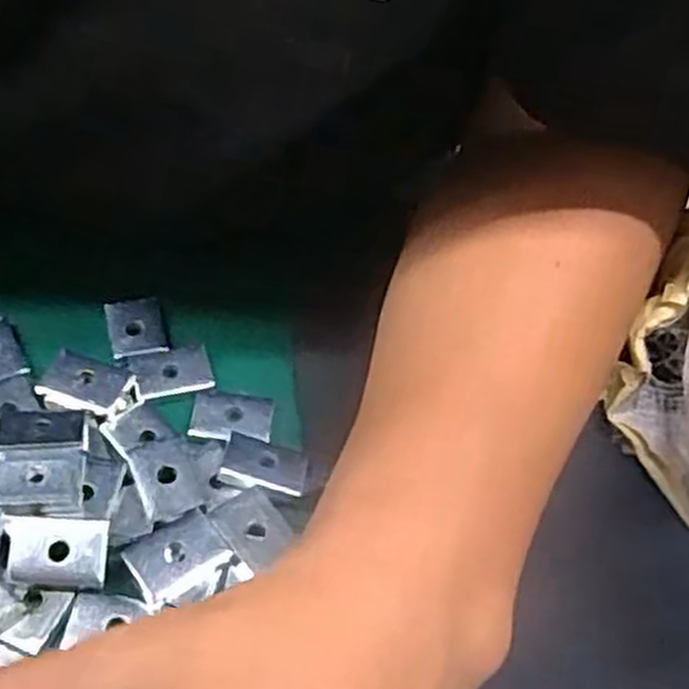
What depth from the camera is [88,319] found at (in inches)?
12.17

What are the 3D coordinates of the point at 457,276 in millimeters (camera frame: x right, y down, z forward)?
(33, -20, 258)

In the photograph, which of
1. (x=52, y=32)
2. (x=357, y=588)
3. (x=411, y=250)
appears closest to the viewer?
(x=357, y=588)

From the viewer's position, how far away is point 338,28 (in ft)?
0.74

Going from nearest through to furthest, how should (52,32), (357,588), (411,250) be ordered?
(357,588) < (52,32) < (411,250)

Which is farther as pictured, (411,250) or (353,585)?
(411,250)

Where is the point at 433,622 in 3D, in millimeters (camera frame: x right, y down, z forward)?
(20, 64, 193)

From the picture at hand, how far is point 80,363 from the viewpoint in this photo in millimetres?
285

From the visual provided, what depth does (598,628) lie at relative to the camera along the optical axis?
24.8cm

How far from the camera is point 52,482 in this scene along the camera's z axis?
0.25m

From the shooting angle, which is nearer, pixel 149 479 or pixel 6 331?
pixel 149 479

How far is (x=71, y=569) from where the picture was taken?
0.23 metres

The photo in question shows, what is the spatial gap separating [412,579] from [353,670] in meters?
0.03

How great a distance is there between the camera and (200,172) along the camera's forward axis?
0.967 ft

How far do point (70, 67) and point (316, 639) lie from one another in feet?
0.58

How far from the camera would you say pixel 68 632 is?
22.9 centimetres

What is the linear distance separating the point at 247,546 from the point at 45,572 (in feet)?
0.19

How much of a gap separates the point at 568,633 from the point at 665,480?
0.07 m

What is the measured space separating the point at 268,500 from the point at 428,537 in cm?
7.2

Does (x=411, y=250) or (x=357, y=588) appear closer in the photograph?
(x=357, y=588)

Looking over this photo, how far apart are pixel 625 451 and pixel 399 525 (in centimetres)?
12.4

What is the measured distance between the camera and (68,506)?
9.60 inches

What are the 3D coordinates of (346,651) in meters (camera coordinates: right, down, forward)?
(0.000, 0.067, 0.180)
